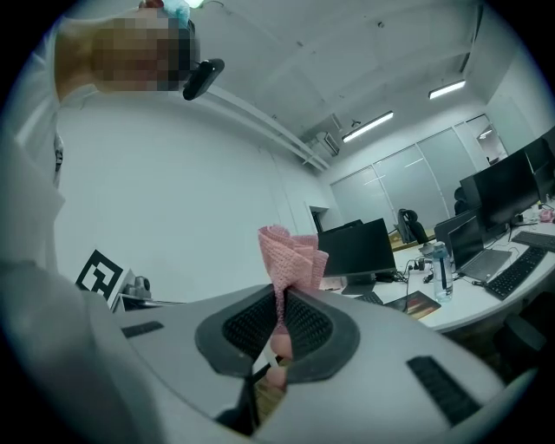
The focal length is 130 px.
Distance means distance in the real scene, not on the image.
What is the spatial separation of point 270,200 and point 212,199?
78.7cm

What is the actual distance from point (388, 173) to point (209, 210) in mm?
3487

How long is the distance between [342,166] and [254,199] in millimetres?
2731

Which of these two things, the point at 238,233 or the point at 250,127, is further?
the point at 250,127

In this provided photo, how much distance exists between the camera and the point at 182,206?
3.041ft

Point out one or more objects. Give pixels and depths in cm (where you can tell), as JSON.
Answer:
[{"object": "water bottle", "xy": [442, 270]}, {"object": "cloth", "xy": [291, 258], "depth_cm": 9.6}, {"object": "laptop", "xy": [486, 260]}]

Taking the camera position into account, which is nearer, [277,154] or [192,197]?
[192,197]

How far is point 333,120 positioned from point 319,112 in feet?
1.330

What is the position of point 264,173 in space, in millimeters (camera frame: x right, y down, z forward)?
(-232, -691, 1858)

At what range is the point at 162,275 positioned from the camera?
2.212ft

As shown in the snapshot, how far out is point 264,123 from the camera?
1.892m

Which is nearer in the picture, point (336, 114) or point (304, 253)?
point (304, 253)

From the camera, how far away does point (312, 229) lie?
90.29 inches

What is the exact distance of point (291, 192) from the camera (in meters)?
2.216

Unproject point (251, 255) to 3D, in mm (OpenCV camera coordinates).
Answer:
(-276, 341, 1257)

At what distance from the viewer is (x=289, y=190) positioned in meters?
2.184

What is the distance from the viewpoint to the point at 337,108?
208.6cm

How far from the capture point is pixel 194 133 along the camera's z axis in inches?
47.27
